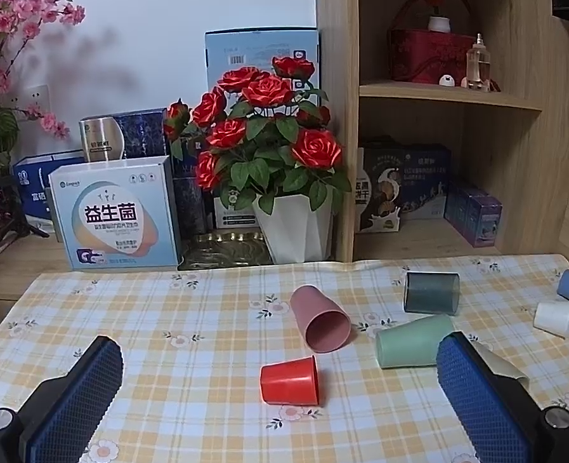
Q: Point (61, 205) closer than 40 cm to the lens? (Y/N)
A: N.
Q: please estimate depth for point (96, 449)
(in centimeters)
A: The z-distance from the camera to point (96, 449) is 38.0 cm.
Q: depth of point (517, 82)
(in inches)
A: Looking through the camera, point (517, 82) is about 28.1 in away.
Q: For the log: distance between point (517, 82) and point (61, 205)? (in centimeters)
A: distance from point (517, 82) to point (61, 205) is roughly 105.7 cm
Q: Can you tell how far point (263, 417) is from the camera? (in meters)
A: Relative to the camera, point (263, 417) sits at a depth of 0.447 m.
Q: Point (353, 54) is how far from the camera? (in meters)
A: Point (353, 54) has a depth from the camera of 0.598 m.
